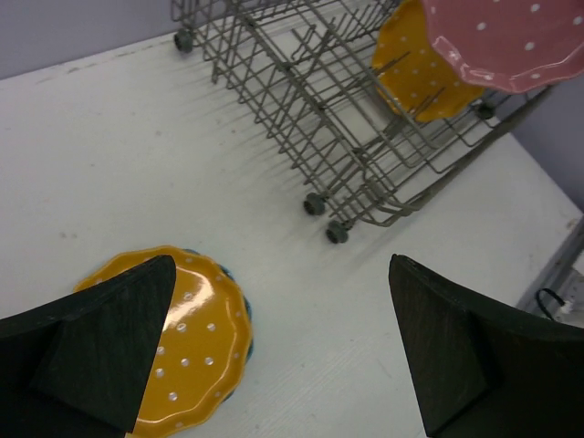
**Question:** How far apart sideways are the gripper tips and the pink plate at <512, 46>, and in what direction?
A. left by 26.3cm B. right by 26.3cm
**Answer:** B

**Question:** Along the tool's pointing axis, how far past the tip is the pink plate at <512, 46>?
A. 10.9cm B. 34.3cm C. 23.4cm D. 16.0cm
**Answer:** B

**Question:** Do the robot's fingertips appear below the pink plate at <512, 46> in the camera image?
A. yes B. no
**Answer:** A

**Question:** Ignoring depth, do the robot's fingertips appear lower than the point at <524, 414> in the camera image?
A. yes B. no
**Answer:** B

